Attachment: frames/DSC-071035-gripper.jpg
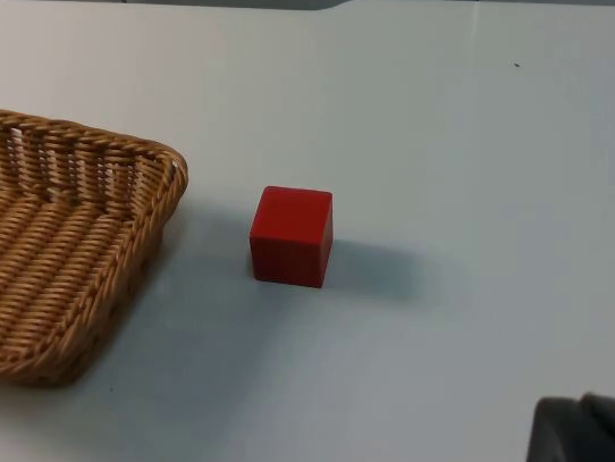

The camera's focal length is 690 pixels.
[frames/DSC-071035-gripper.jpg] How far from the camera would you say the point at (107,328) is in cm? about 46.4 cm
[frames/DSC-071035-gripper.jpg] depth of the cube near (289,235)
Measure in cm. about 46.1 cm
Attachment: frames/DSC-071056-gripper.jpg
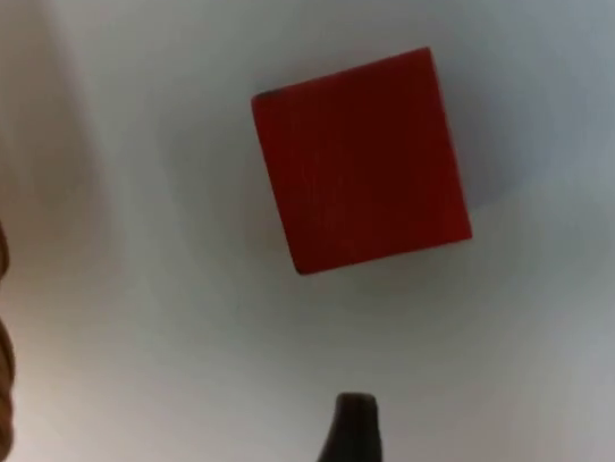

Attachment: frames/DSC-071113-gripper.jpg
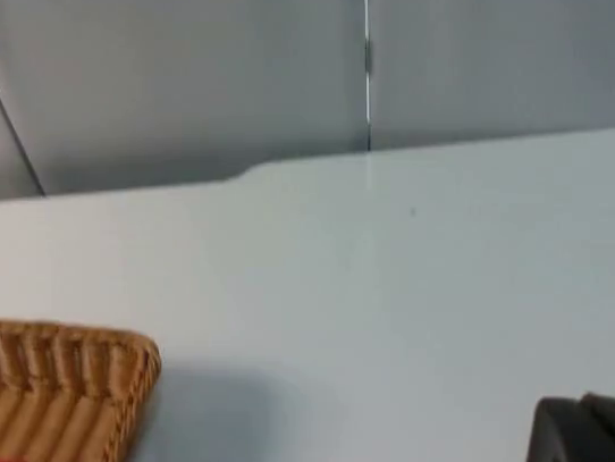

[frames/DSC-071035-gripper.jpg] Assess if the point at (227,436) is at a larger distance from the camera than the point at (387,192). nope
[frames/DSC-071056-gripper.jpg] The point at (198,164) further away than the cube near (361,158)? yep
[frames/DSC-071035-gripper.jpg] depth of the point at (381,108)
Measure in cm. about 63.2 cm
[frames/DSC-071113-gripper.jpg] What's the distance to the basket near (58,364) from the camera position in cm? about 53.5 cm
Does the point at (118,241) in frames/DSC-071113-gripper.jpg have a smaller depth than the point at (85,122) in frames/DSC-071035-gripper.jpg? nope
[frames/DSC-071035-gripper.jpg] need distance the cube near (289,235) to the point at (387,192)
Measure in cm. about 12.9 cm
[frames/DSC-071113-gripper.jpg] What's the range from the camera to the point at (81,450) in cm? about 51.8 cm
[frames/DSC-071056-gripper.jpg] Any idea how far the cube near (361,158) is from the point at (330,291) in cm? about 7.2 cm
